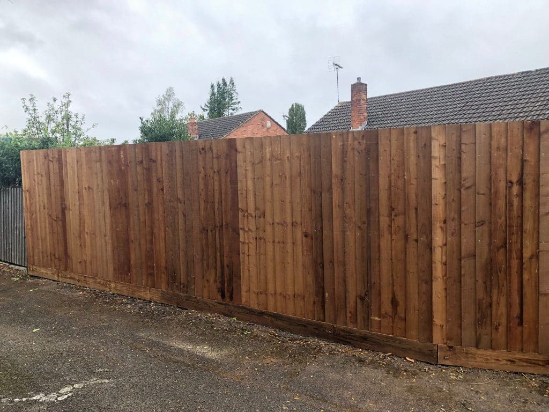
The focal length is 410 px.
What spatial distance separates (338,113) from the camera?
745 inches

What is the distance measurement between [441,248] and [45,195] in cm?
631

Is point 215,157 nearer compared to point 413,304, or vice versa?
point 413,304

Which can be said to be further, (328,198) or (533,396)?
(328,198)

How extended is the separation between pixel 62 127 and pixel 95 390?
22.7 metres

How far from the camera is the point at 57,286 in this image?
6531 millimetres

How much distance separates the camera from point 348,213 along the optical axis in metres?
3.84

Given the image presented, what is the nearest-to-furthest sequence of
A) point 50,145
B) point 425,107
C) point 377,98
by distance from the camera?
point 50,145 < point 425,107 < point 377,98

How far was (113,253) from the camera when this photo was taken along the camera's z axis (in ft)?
19.5

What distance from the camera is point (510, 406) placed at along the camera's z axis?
276 cm

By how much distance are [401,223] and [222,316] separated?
244 cm

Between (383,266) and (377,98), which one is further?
(377,98)

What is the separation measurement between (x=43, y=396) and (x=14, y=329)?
1.95 m

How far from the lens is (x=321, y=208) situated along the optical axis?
4012 mm

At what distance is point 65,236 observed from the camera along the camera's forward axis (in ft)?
21.7

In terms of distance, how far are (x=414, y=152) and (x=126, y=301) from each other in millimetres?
4271

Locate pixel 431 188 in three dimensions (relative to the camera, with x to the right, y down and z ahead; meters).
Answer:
(1.31, -0.14, 3.39)

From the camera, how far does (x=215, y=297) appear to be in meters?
4.90

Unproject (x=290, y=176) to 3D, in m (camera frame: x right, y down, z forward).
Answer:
(0.16, -0.31, 4.19)

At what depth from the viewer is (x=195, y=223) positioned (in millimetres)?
5000

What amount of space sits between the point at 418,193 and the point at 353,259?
87 cm

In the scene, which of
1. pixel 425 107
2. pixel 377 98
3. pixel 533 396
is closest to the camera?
pixel 533 396

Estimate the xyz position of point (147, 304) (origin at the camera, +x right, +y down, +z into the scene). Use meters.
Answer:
(-1.70, 1.32, 5.45)
